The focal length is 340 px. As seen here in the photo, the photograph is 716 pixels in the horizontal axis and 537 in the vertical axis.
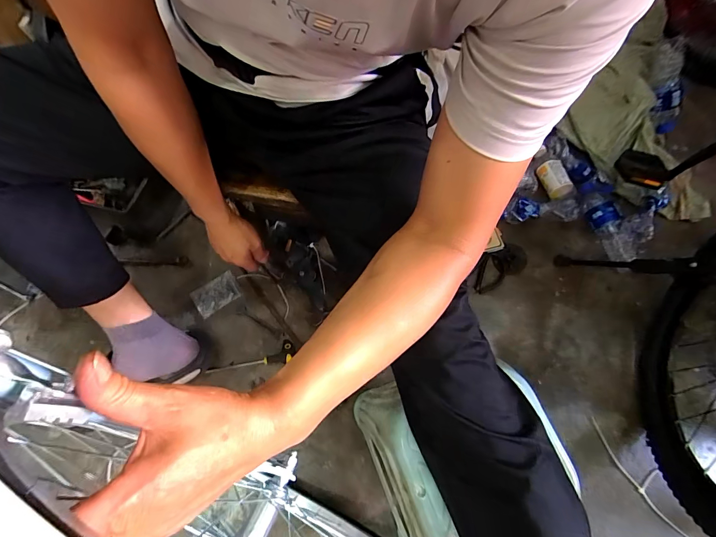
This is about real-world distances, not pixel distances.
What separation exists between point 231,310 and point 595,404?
773 millimetres

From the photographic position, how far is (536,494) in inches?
14.30

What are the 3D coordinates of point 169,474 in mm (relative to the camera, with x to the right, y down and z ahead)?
(-108, 118, 200)

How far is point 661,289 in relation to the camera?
0.692 meters

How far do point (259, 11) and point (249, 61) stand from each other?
0.100 metres

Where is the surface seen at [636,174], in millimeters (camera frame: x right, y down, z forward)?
(583, -197, 710)

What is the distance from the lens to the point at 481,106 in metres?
0.236

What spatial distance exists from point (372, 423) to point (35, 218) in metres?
0.566

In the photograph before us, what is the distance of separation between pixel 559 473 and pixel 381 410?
0.235 m

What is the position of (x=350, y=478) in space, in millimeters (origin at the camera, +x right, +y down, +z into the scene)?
(-14, 387, 637)

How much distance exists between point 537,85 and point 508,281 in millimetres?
623

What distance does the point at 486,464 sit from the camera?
1.230 feet

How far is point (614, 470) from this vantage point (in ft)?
2.137

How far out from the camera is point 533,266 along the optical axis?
782mm

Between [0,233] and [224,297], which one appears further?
[224,297]

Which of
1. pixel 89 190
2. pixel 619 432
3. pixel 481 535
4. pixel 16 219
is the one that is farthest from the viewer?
pixel 89 190

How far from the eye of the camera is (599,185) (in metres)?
0.811

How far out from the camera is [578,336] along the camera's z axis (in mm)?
731

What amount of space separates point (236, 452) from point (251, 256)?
0.401 metres

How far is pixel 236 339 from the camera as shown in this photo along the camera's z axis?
726 mm

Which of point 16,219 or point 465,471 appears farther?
point 16,219

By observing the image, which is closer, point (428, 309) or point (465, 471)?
point (428, 309)

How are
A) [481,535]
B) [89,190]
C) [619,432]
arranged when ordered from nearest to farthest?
[481,535], [619,432], [89,190]
